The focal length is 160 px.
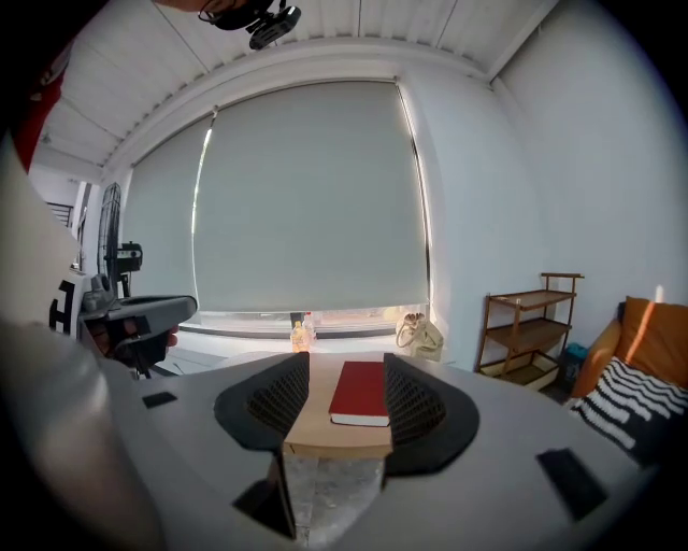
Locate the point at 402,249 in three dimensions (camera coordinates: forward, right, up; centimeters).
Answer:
(99.9, 35.7, 15.7)

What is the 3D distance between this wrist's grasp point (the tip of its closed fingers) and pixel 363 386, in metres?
0.495

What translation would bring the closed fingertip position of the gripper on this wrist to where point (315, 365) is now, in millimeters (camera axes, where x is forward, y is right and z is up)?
(592, -142, -382)

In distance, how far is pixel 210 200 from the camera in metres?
0.963

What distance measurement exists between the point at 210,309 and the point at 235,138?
1394 millimetres

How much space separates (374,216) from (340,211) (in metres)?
0.220

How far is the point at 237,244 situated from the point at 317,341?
0.875 meters

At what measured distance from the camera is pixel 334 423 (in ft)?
1.237

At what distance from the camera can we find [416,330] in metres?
0.837

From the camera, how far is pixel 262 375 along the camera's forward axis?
0.061m

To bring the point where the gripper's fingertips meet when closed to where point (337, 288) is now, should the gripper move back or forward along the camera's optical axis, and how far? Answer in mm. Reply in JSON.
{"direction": "forward", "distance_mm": 904}

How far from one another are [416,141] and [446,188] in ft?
1.664

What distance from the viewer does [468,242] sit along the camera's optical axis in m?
0.795

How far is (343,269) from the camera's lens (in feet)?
3.291

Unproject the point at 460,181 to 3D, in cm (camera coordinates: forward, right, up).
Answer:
(77.2, 68.0, 55.3)

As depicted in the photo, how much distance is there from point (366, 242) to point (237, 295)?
961 mm

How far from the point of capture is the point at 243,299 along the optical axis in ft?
3.317

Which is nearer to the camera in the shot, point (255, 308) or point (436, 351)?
point (436, 351)

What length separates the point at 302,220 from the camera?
3.216ft

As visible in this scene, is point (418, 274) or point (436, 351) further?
point (418, 274)

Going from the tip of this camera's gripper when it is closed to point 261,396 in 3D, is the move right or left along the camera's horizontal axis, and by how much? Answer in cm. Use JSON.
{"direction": "left", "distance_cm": 3.0}

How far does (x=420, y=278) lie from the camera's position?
1.011m

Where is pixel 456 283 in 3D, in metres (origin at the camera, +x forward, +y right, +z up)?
(0.809, 0.616, -0.056)

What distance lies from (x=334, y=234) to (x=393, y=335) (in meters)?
0.795
